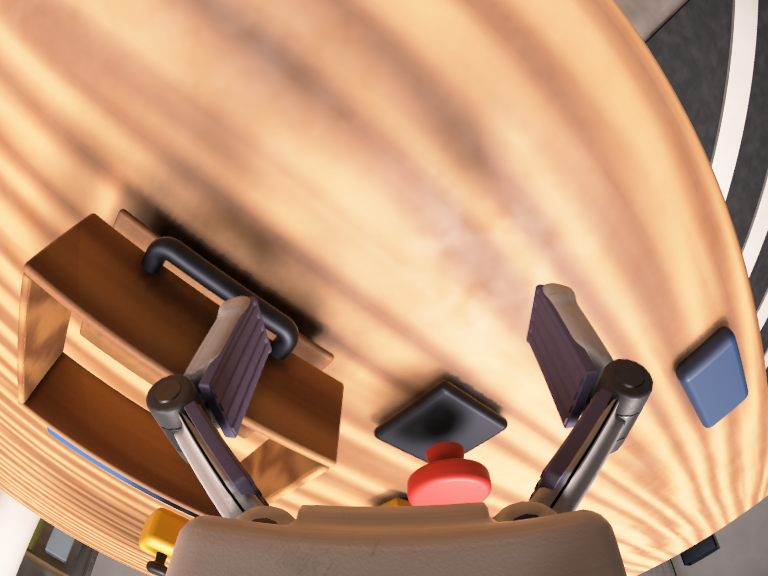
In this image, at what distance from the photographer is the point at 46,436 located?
31.7 centimetres

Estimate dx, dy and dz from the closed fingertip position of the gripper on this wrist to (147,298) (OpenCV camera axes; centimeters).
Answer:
(-10.0, -0.6, 0.1)

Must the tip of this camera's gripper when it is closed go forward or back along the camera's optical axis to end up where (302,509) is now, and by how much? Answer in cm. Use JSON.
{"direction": "back", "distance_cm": 7.9}

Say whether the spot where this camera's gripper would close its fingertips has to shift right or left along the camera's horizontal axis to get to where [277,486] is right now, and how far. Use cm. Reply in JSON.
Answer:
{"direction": "left", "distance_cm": 5.7}

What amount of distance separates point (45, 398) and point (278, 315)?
0.529 feet

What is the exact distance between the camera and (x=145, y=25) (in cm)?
12.9

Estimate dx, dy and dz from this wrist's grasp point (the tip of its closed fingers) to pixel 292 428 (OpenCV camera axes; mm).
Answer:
(-42, 47, 13)

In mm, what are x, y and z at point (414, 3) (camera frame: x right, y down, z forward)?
(13, -119, 132)

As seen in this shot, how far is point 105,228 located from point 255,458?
0.520ft

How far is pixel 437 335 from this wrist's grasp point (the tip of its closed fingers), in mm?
94

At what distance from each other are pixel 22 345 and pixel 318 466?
148 mm

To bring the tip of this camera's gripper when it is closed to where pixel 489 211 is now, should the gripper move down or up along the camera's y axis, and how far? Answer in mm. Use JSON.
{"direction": "up", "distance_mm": 48}

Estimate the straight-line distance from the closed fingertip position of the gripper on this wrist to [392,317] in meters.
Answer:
0.081

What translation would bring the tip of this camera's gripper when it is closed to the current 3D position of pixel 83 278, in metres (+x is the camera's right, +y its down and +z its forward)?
(-0.119, -0.014, -0.018)

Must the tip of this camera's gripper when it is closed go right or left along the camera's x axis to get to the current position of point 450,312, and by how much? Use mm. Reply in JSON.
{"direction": "right", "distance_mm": 33}

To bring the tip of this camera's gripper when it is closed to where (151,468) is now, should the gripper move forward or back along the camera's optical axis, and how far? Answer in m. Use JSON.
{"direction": "forward", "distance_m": 0.051}

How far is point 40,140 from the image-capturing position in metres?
0.152

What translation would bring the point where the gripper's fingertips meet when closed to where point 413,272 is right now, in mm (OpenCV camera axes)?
(11, -19, 66)

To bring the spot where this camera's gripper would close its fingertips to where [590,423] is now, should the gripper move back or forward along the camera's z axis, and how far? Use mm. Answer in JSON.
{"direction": "back", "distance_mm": 60}

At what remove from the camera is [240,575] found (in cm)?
4.2
